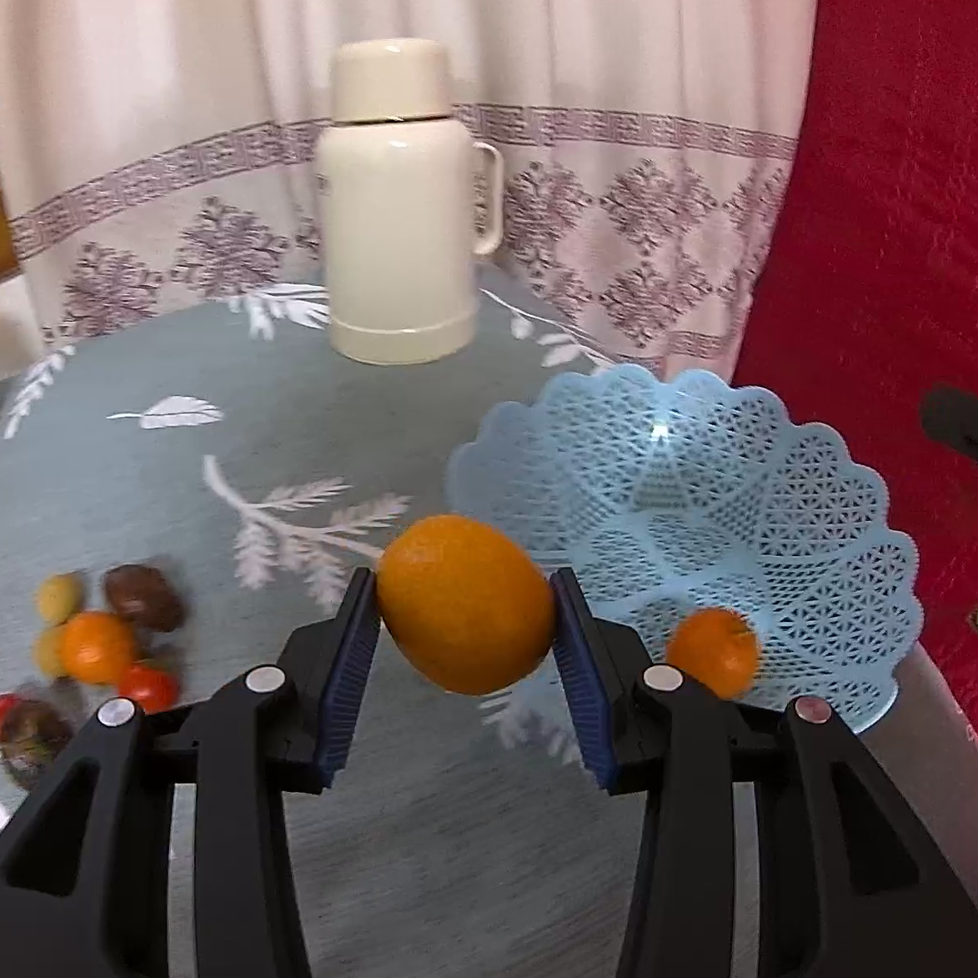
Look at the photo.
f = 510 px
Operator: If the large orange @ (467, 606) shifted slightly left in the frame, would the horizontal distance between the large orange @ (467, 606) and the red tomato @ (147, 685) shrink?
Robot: yes
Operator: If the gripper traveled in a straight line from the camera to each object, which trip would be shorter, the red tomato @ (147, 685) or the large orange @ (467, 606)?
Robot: the large orange
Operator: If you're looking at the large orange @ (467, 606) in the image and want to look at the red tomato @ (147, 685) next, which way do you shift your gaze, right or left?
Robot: left
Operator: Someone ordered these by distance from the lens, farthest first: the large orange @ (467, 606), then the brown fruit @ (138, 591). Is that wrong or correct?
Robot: wrong
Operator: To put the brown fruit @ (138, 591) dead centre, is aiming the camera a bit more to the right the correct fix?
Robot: no
